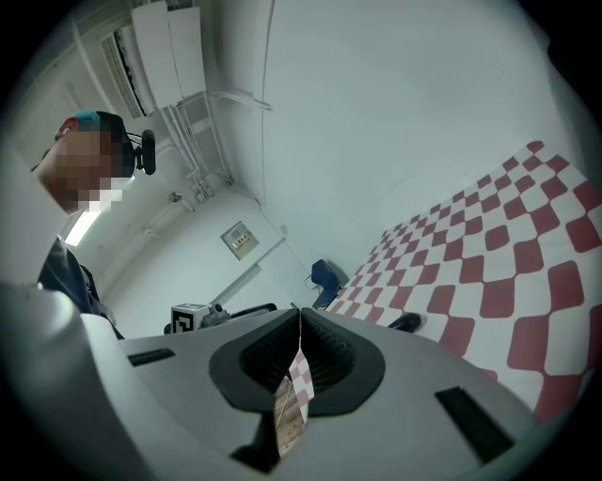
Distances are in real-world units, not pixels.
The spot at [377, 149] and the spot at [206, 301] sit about 9 ft from each other.
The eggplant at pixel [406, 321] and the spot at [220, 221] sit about 9 ft from each other.
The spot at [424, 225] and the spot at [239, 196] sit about 9 ft from each other.
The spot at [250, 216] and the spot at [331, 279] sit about 6 ft from each other.
